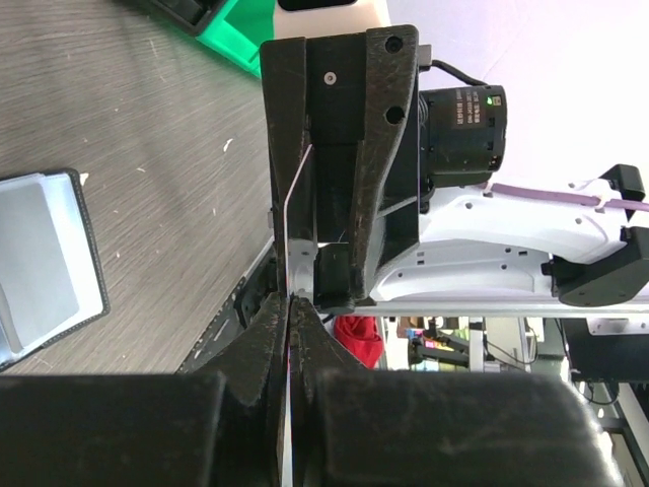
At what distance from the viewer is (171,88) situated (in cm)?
39.9

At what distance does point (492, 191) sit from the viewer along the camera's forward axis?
359 mm

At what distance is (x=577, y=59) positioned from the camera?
2.153 feet

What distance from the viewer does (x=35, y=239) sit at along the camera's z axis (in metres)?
0.240

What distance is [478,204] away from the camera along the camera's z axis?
1.166 ft

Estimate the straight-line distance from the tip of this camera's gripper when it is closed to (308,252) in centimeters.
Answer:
3.9

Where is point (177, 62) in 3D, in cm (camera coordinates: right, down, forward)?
(-14.1, -17.4, 41.1)

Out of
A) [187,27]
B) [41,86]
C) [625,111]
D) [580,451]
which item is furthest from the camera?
[625,111]

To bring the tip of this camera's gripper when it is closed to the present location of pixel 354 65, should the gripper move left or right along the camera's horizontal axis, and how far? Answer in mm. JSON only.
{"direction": "right", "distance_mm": 26}

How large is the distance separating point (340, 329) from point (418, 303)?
23.8cm

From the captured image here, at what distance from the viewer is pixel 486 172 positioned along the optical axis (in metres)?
0.298

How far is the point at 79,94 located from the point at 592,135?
0.712 metres

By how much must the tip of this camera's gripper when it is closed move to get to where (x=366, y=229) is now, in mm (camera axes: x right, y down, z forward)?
(28, -24, 10)

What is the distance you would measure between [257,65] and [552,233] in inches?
14.11

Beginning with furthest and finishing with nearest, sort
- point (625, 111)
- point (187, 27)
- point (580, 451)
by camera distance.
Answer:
point (625, 111), point (187, 27), point (580, 451)

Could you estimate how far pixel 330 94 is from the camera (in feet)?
0.653

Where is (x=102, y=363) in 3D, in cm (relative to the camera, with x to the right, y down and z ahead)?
(-15.9, 8.6, 30.2)

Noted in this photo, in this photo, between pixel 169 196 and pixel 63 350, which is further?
pixel 169 196

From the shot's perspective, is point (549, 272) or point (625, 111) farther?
point (625, 111)

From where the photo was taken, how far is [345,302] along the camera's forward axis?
1.767 feet

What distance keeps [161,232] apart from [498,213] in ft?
0.929

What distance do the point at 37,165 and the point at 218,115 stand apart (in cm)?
25.6

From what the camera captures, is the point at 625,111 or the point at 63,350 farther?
the point at 625,111

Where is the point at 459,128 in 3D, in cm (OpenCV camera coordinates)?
(8.2, -7.0, 27.4)

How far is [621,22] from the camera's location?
0.628m

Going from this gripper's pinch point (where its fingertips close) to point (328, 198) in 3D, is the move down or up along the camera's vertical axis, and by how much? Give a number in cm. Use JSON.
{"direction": "up", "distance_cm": 4.1}

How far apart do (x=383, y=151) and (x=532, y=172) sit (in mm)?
652
